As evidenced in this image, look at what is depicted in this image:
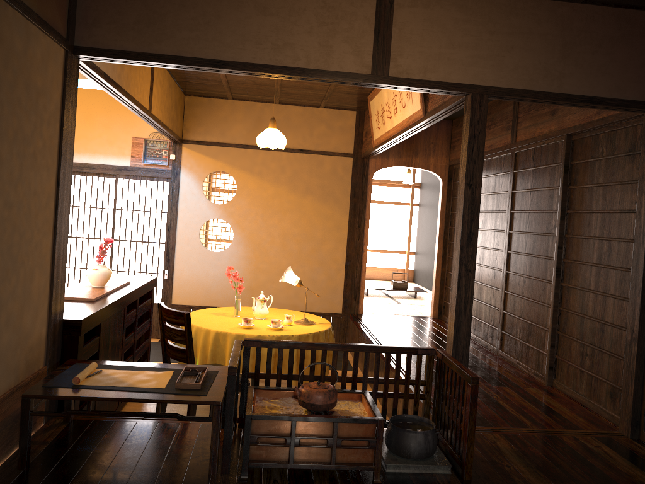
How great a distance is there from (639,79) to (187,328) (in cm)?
324

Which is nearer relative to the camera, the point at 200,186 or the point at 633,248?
the point at 633,248

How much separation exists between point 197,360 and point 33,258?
208cm

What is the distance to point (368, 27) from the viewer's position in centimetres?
321

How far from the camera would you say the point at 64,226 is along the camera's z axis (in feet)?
10.2

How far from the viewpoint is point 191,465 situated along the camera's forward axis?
264 cm

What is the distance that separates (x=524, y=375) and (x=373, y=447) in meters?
2.59

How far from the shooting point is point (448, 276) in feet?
23.6

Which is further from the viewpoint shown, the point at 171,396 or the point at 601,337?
the point at 601,337

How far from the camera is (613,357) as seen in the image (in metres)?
3.74

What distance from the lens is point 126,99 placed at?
4262 mm

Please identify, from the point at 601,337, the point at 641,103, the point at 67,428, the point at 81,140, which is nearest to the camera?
the point at 67,428

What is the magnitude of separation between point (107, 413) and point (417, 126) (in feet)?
10.3

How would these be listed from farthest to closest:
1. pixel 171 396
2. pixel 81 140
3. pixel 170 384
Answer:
1. pixel 81 140
2. pixel 170 384
3. pixel 171 396

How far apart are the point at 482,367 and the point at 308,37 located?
325 cm

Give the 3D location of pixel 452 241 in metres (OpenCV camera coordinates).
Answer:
(1.65, 0.20, 7.09)

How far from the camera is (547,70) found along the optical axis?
3.32 m

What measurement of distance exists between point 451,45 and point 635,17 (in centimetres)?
115

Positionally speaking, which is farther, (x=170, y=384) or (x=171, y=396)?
(x=170, y=384)

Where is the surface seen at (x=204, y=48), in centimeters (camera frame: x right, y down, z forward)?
(-66, -99, 312)

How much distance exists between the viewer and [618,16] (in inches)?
132

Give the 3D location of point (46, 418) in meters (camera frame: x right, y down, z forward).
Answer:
(-1.50, 1.04, 3.02)

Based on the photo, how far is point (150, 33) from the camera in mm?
3089
